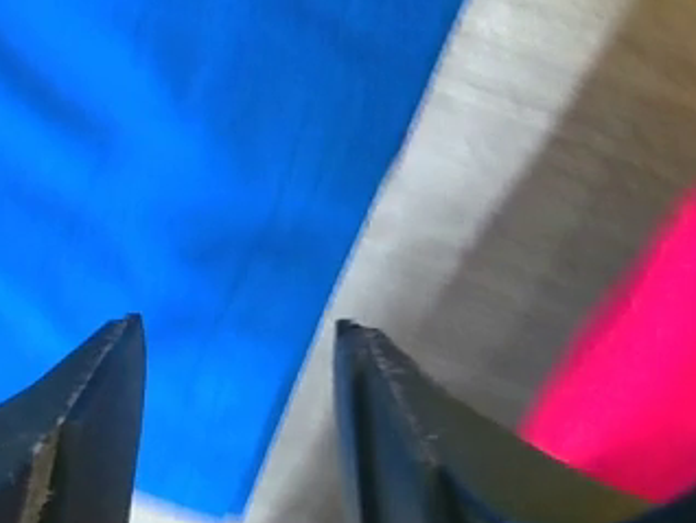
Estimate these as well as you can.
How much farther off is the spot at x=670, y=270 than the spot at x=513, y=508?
approximately 3.3 in
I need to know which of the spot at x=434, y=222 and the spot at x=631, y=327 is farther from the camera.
the spot at x=434, y=222
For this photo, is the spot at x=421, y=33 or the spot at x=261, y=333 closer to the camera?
the spot at x=421, y=33
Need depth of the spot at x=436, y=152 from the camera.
approximately 7.6 in
